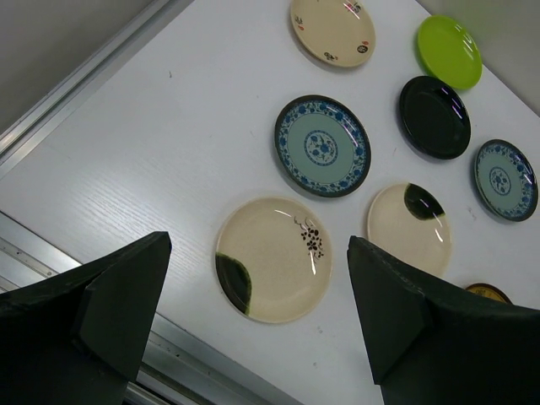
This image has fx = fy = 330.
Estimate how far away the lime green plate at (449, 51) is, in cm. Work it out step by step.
Actual size: about 14.9 cm
Edges: (426, 18), (471, 86)
Size in pixels = sqrt((471 - 426)^2 + (86 - 18)^2) = 82 px
Depth = focal length * actual size / size in pixels = 330 * 14.9 / 82 = 60.0 cm
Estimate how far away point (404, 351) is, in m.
0.09
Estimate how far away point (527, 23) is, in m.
0.57
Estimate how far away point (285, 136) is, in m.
0.45
